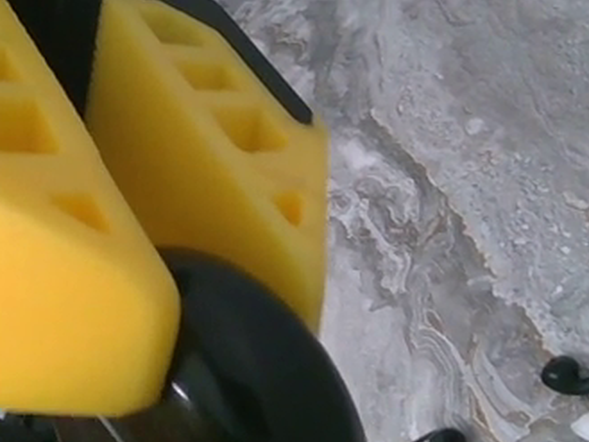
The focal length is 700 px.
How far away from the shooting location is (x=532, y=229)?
0.348 m

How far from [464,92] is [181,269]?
1.219 ft

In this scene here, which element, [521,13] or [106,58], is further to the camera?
[521,13]

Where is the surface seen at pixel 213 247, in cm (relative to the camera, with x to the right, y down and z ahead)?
(-1.1, 0.4, 9.5)

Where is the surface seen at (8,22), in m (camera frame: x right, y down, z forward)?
(-0.036, -0.025, 0.083)

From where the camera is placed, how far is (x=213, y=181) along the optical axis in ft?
0.302

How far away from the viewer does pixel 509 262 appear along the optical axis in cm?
34.8

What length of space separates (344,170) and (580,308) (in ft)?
0.612

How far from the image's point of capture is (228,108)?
0.321 feet

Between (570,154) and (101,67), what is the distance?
0.294m

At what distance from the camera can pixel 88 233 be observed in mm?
64

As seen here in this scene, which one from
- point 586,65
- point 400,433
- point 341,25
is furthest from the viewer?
point 341,25

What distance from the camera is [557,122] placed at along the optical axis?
367 mm

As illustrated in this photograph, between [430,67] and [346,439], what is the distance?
40.2cm

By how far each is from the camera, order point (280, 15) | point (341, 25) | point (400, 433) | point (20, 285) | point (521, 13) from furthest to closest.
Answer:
1. point (280, 15)
2. point (341, 25)
3. point (521, 13)
4. point (400, 433)
5. point (20, 285)

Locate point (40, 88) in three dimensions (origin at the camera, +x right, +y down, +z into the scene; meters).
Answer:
(-0.029, -0.015, 0.075)

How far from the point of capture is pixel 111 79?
10.5 cm

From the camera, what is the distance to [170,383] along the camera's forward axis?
7.0cm

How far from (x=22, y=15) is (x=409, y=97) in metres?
0.361

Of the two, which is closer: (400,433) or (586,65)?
(400,433)

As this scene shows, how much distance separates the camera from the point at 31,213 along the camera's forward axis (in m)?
0.061

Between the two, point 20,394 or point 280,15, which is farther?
point 280,15

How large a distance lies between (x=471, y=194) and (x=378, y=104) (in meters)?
0.113
